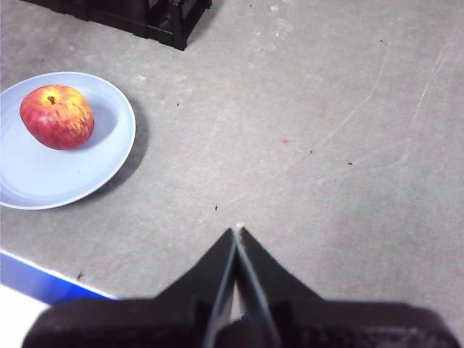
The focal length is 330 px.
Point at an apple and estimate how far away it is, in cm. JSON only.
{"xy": [56, 115], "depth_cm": 35.9}
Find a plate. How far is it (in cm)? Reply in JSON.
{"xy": [44, 177], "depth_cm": 38.9}
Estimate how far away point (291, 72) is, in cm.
49.1
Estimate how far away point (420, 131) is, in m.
0.455
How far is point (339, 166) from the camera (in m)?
0.424
